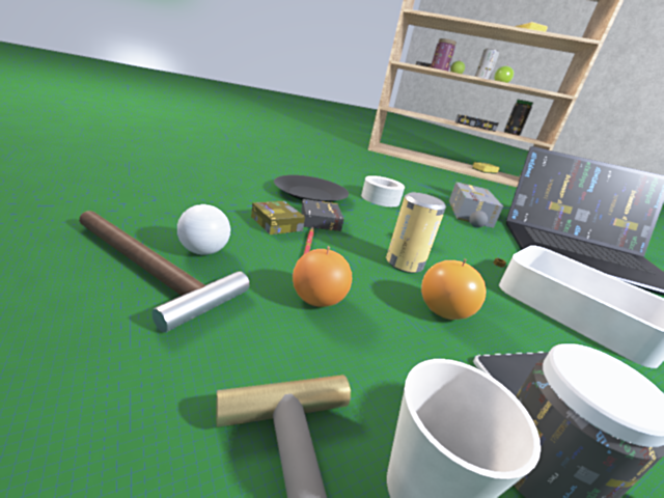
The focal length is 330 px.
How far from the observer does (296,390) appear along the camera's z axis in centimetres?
27.9

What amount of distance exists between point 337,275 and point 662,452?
0.293 meters

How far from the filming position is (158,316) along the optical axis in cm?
33.7

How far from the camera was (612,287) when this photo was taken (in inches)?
22.20

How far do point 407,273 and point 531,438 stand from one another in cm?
36.3

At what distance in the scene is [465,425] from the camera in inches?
10.03

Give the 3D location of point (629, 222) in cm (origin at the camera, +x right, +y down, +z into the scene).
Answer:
(77.8, -6.9, 87.3)

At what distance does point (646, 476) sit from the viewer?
0.985 ft

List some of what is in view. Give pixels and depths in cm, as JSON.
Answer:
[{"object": "laptop", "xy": [589, 214], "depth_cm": 88.9}, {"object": "plate", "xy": [310, 188], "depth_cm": 86.9}, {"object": "box", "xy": [474, 202], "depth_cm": 86.1}, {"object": "bin", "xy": [587, 309], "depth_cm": 48.4}]

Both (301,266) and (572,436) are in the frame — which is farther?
(301,266)

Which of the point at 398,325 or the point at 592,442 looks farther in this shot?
the point at 398,325

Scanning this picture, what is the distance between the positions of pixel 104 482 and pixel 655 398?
37.7 centimetres

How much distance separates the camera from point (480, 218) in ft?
2.711

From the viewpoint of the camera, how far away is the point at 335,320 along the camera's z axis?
414 mm

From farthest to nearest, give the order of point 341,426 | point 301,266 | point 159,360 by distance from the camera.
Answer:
point 301,266, point 159,360, point 341,426

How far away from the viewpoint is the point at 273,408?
26.8 cm

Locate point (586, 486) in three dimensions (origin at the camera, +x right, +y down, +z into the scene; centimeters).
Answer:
(17.4, 16.2, 22.8)

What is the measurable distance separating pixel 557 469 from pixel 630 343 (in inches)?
13.08
